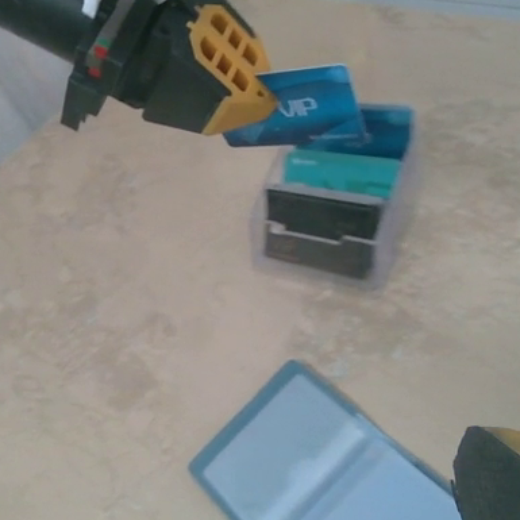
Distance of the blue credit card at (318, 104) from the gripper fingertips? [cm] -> About 22.8 centimeters.
